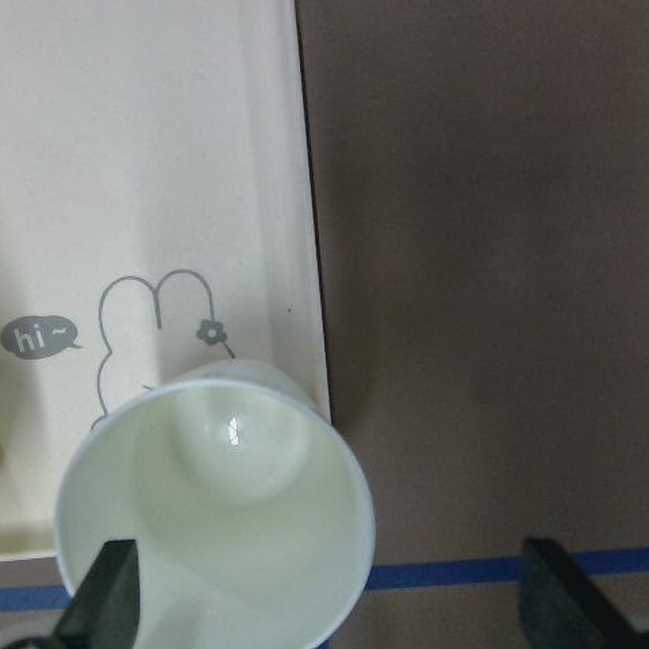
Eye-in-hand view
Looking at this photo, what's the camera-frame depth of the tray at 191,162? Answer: 22.0 cm
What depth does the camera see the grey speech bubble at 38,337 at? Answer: 22.9 cm
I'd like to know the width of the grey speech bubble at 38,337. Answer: 1.6 cm
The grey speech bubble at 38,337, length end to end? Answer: 2.9 cm
